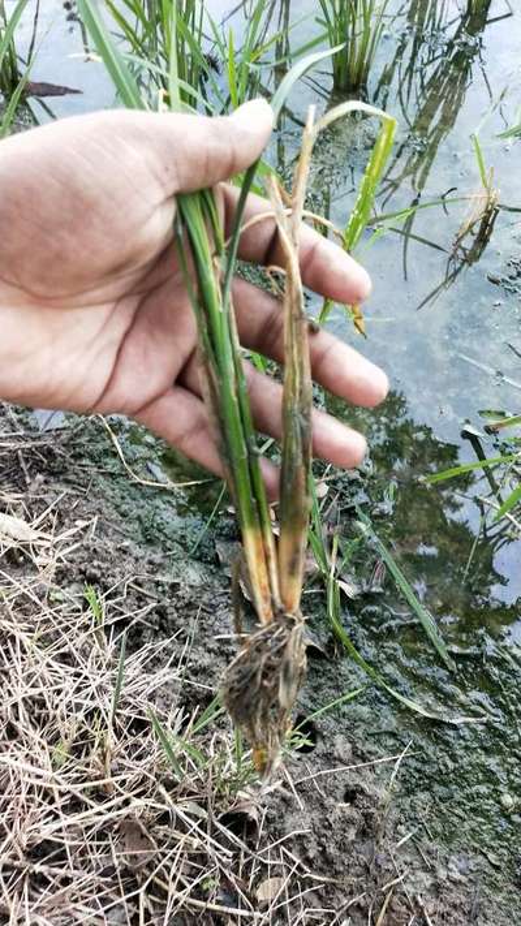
Q1. How wide does the hand have to open to take the muddy root at <266, 687>?
A) 0.039 meters
B) 0.022 meters
A1. A

Q2. Between the muddy root at <266, 687> and the green grass blade at <374, 672>, which is further from where the shot was taken?
A) the green grass blade
B) the muddy root
A2. A

Q3. Any idea how wide the green grass blade at <374, 672> is?
A3. 0.006 meters

